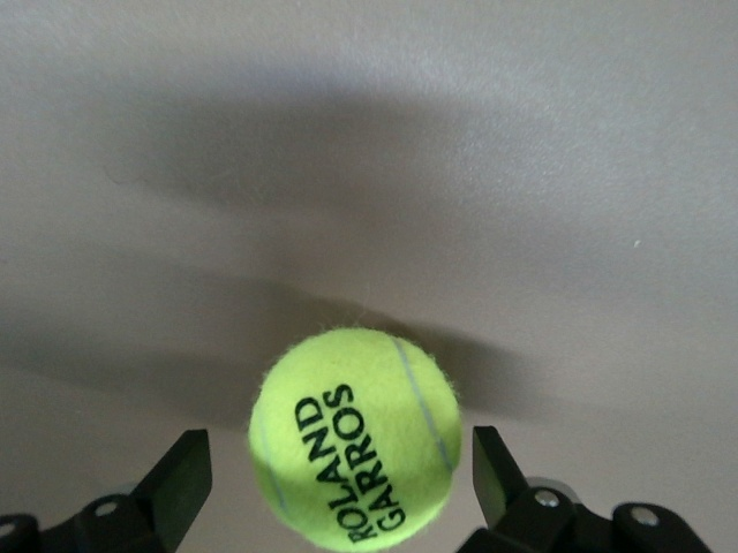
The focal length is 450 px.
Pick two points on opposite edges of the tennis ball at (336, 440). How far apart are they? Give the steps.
Real span ≈ 6.2 cm
Endpoints: (248, 440), (461, 440)
Span in pixels = 461 − 248 = 213 px
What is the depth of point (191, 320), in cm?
16.8
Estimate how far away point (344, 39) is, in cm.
13.8
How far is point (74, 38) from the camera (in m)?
0.140
